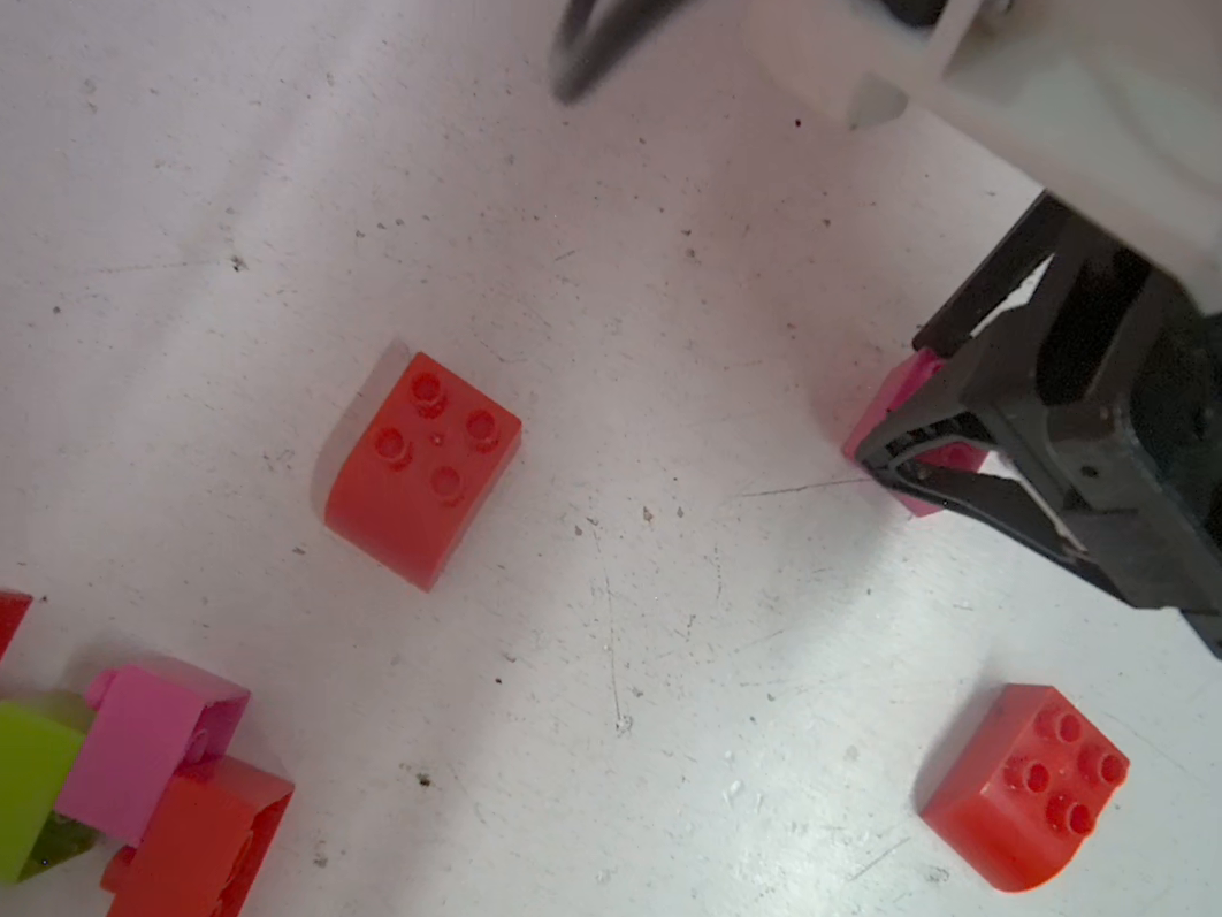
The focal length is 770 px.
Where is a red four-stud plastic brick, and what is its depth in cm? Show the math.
Location: (1016, 805)
Opposite edges: (975, 867), (1080, 714)
Apparent size = √((1080 − 975)² + (867 − 714)²) = 186 px
Physical size ≈ 4.9 cm
Depth = focal length × physical size / apparent size = 770 × 4.9 / 186 = 20.3 cm
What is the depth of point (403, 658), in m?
0.206
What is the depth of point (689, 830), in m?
0.213
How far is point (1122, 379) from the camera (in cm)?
11.7
